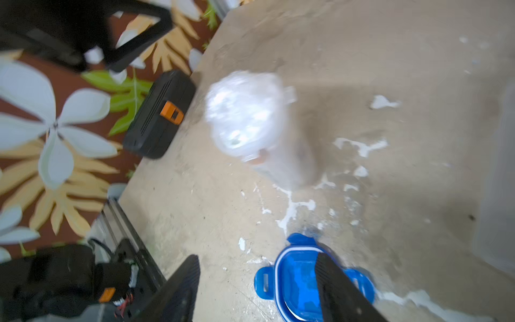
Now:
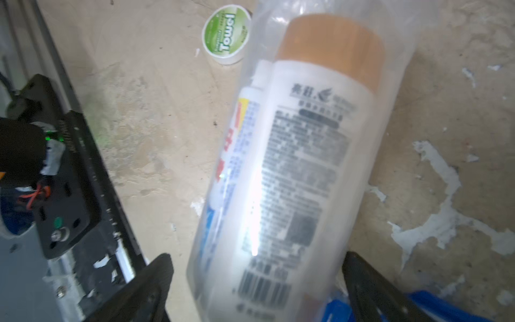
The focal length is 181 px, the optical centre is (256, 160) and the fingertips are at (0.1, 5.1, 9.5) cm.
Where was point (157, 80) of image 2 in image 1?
[177, 212]
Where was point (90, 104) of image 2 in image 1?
[148, 240]
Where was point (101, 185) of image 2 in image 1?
[158, 280]
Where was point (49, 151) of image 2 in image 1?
[132, 272]
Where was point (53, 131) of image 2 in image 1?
[133, 262]
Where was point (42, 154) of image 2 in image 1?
[129, 274]
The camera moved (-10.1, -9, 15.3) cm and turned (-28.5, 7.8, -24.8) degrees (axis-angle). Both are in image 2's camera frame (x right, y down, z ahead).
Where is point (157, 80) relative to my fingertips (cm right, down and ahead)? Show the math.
Same point in image 1: (177, 212)
Lens distortion: small, but non-square pixels can throw off triangulation
Estimated depth ≈ 18.3 cm
Right of the camera ≈ -10.0 cm
Down from the camera ≈ -7.5 cm
From the fingertips = (right, down, depth) − fingertips = (-10.0, -7.5, 18.3) − (0.1, 5.1, 9.5) = (-10.1, -12.6, 8.8) cm
Would closing now pinch that exact spot? no
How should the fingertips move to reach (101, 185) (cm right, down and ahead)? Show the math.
Same point in image 1: (158, 280)
Lens distortion: small, but non-square pixels can throw off triangulation
Estimated depth ≈ 18.7 cm
Right of the camera ≈ -16.1 cm
Down from the camera ≈ 2.4 cm
From the fingertips = (right, down, depth) − fingertips = (-16.1, 2.4, 18.7) − (0.1, 5.1, 9.5) = (-16.2, -2.7, 9.2) cm
Would closing now pinch that exact spot? no
